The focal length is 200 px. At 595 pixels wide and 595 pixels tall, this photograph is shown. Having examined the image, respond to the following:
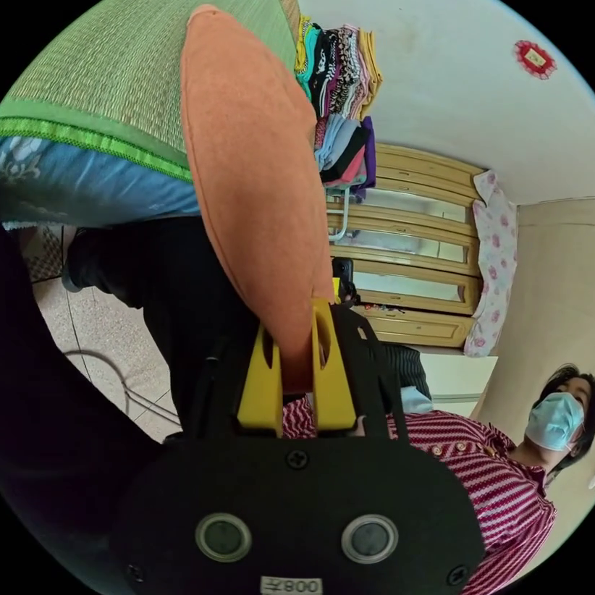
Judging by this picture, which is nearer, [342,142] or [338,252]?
[342,142]

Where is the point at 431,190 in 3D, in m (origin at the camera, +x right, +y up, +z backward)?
(1.360, 1.110, -1.640)

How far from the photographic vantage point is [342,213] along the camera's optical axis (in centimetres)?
180.4

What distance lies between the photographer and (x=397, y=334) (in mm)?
2003

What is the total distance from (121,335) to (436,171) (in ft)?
9.248

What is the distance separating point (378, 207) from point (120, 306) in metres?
2.161

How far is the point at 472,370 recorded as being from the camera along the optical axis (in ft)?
6.169

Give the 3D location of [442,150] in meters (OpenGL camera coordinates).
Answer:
(1.530, 1.571, -1.478)

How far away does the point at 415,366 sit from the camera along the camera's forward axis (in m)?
1.098

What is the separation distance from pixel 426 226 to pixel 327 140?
4.389ft

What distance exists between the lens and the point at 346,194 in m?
1.720

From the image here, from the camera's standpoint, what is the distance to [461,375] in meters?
1.930

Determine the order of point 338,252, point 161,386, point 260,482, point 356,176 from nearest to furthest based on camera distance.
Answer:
point 260,482 < point 161,386 < point 356,176 < point 338,252

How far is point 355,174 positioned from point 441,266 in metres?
1.319

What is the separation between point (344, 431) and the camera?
0.060m

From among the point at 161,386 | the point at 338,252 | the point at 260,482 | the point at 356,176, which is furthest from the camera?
the point at 338,252

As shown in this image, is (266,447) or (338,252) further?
(338,252)

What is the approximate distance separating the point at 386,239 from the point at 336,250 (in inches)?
21.46

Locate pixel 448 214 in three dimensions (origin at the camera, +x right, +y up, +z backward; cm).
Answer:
(159.7, 89.3, -169.5)

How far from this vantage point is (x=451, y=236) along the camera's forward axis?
173.0 centimetres

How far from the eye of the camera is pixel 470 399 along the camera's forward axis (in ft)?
6.216

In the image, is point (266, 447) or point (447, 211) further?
point (447, 211)

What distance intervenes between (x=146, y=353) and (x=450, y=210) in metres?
2.803
